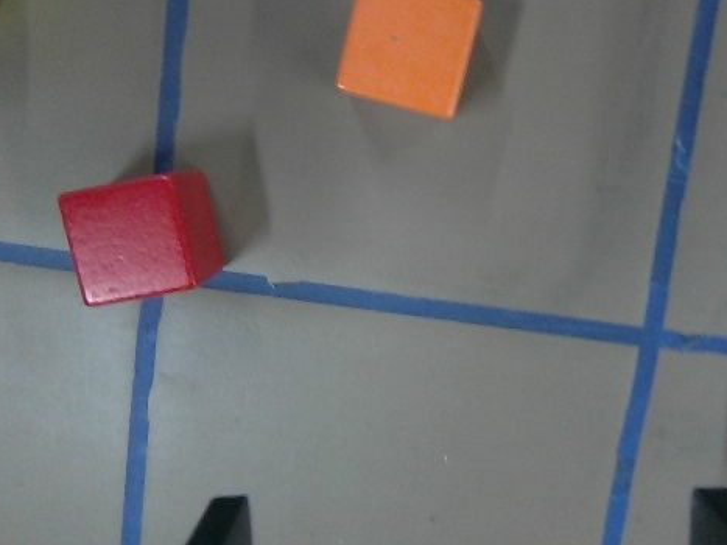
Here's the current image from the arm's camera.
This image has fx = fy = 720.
Operator: Would turning the camera left swing it toward or away from the red block at 140,235?
Robot: toward
Operator: If the right side of the image is trimmed away right up to the gripper, is the red block at 140,235 removed?
Robot: no
